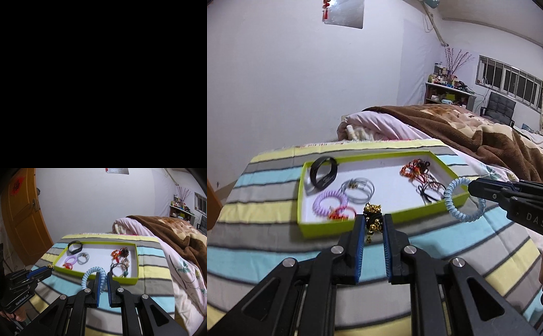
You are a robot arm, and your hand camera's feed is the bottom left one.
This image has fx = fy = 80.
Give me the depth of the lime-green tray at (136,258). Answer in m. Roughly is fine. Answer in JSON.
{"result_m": 0.23}

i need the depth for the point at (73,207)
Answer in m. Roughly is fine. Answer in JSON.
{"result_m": 1.02}

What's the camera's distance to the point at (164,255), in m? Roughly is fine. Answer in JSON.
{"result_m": 0.25}

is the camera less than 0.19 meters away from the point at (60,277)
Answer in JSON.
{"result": false}

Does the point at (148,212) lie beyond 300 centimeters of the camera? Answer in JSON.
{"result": false}

